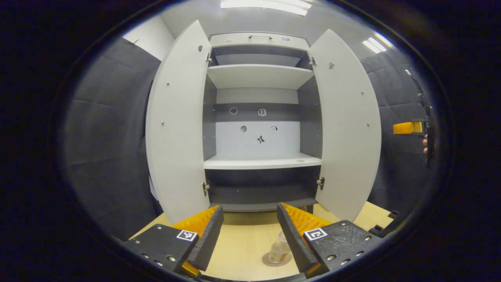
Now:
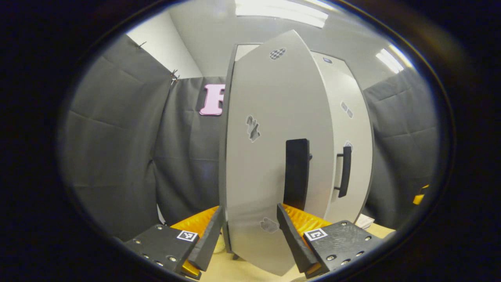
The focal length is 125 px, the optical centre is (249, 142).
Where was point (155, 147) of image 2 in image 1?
hidden
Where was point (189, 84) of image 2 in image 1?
hidden
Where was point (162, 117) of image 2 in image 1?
hidden
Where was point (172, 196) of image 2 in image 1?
hidden
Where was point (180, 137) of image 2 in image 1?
hidden
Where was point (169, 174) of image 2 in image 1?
hidden
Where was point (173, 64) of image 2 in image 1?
[162, 53]
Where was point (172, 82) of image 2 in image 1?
hidden
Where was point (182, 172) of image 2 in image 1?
hidden
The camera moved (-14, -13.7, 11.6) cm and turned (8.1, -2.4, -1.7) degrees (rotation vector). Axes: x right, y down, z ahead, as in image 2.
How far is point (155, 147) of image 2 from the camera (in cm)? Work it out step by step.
In image 1: hidden, so can't triangulate
Depth by eye: about 74.2 cm
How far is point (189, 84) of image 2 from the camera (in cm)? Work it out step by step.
In image 1: hidden, so can't triangulate
Depth by eye: about 92.7 cm
